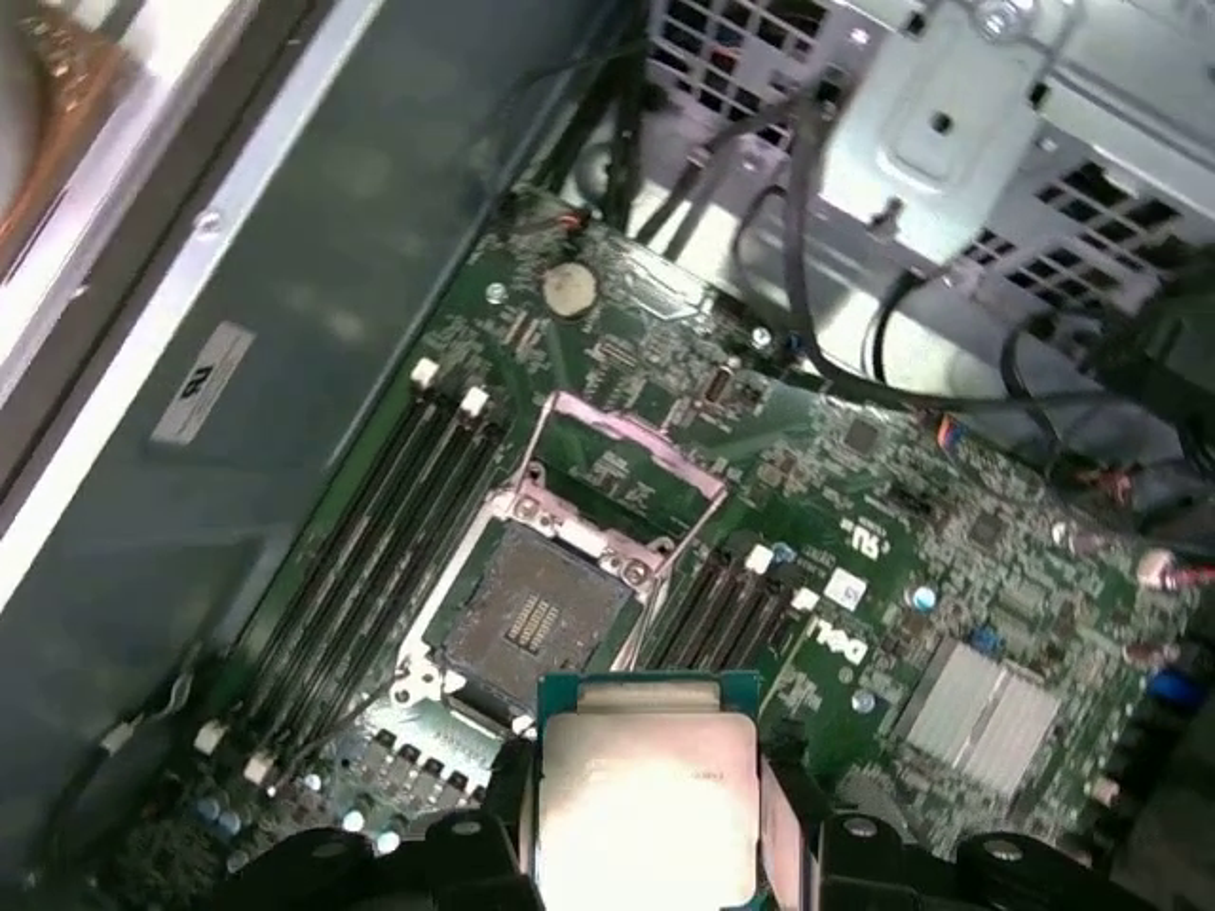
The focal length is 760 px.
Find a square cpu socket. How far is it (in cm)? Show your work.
Position in the image: (542, 608)
Edges: (494, 689), (572, 555)
Apparent span = sqrt((572 - 494)**2 + (689 - 555)**2) = 155 px
True span ~ 5.7 cm
Distance = focal length * true span / apparent span = 760 * 5.7 / 155 = 27.9 cm
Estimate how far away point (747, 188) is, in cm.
30.3
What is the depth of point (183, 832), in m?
0.273
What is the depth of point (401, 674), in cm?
27.5
